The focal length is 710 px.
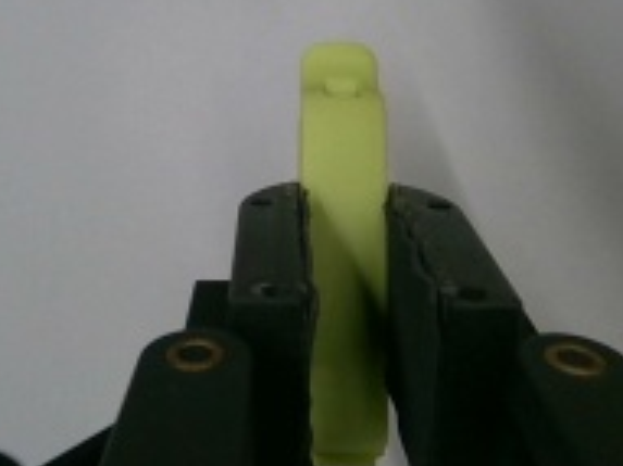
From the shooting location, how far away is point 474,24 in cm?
17.0

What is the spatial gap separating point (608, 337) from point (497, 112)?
54 mm

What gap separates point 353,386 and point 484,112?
0.095 m

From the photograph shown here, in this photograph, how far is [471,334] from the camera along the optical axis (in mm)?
70

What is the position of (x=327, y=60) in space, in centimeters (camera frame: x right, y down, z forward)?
(0.2, -2.4, 9.7)

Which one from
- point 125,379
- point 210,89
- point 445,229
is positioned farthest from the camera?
point 210,89

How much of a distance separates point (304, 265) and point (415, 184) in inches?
3.37

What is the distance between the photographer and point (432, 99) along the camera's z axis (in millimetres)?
164

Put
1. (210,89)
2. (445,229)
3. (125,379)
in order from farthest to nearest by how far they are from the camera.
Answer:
1. (210,89)
2. (125,379)
3. (445,229)

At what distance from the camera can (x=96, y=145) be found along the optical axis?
16.3cm

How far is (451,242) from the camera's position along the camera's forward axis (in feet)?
0.267

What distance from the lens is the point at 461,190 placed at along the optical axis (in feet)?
0.515

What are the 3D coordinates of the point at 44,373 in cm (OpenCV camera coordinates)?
(-5.6, 2.9, 14.7)

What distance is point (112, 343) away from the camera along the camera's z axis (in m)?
0.149

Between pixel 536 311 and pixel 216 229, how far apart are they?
0.226ft

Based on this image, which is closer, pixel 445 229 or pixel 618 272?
pixel 445 229

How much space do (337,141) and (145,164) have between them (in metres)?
0.081

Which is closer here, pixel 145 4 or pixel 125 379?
pixel 125 379

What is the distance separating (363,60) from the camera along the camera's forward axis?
3.89 inches

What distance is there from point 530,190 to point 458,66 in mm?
34

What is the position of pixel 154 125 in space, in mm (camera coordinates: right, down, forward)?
(-37, -25, 164)

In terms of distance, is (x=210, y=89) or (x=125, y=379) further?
(x=210, y=89)

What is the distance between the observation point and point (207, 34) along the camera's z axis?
0.172 m
